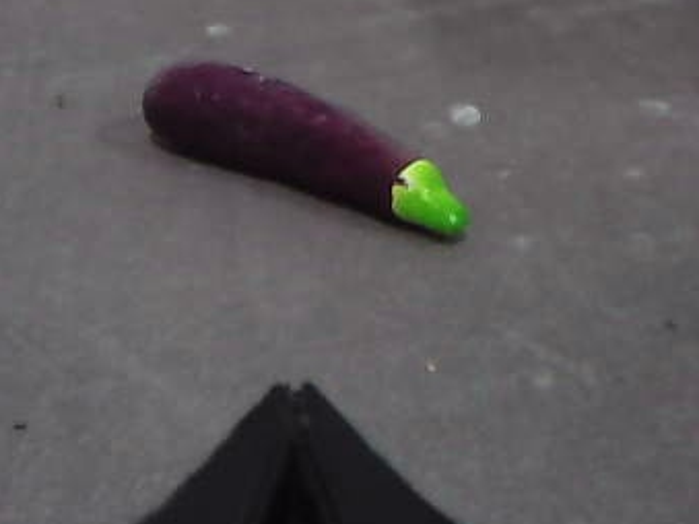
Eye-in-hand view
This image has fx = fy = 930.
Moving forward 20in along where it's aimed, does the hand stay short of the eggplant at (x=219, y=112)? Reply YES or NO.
NO
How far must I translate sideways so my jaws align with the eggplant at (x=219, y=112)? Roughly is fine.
Looks like 3cm to the left.
